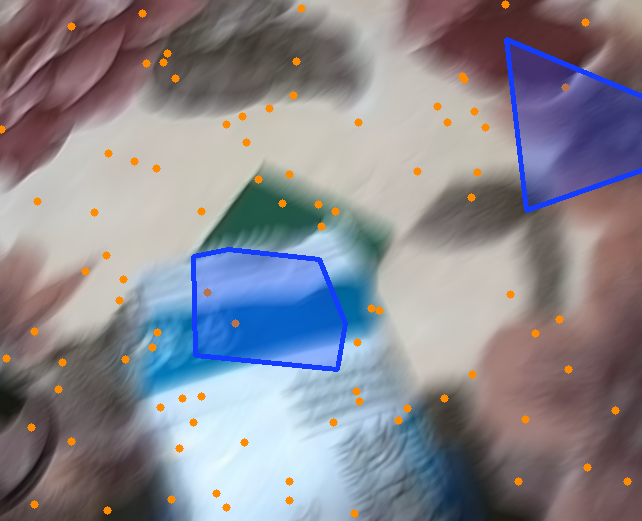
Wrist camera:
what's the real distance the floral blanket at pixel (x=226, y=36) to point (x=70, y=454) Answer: 16.6 inches.
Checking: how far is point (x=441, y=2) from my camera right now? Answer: 17.7 inches.
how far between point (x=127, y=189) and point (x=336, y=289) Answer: 15.2 inches.
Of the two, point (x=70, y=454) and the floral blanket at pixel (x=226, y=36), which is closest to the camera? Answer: Point (x=70, y=454).
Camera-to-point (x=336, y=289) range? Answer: 4.6 inches.
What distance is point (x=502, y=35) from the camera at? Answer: 15.6 inches.
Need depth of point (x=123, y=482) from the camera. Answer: 11.8 inches.
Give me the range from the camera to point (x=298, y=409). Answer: 4.0 inches.
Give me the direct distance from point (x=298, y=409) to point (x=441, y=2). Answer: 17.4 inches.
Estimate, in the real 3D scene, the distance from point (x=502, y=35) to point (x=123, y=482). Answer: 16.0 inches.
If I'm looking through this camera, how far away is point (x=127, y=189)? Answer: 18.1 inches.
